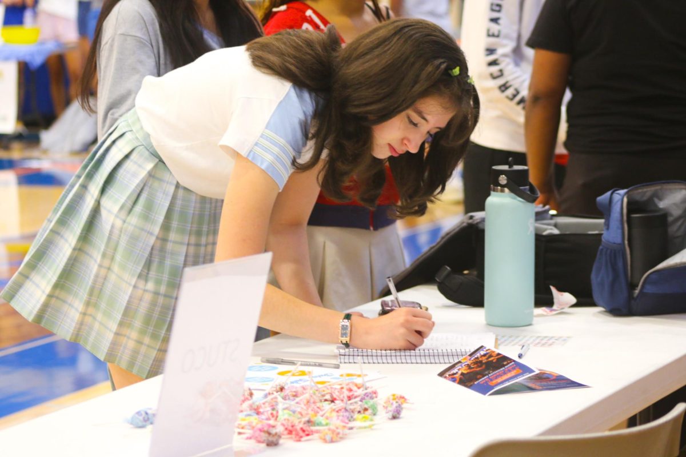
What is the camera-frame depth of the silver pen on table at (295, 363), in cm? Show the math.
Edges: (260, 360), (340, 365)
True size across the view ≈ 13.8 cm
Size in the image = √((340 − 260)² + (365 − 360)²) = 80 px
Focal length ≈ 1790 px
Depth = focal length × true size ÷ size in the image = 1790 × 13.8 ÷ 80 = 308.8 cm
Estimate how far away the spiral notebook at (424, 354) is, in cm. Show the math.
Edges: (335, 351), (495, 348)
True size across the view ≈ 28.0 cm
Size in the image = √((495 − 335)² + (351 − 348)²) = 160 px
Depth = focal length × true size ÷ size in the image = 1790 × 28.0 ÷ 160 = 313.2 cm
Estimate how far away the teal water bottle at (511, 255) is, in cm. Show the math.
Edges: (513, 164), (507, 327)
True size across the view ≈ 30.2 cm
Size in the image = √((513 − 507)² + (327 − 164)²) = 163 px
Depth = focal length × true size ÷ size in the image = 1790 × 30.2 ÷ 163 = 331.6 cm
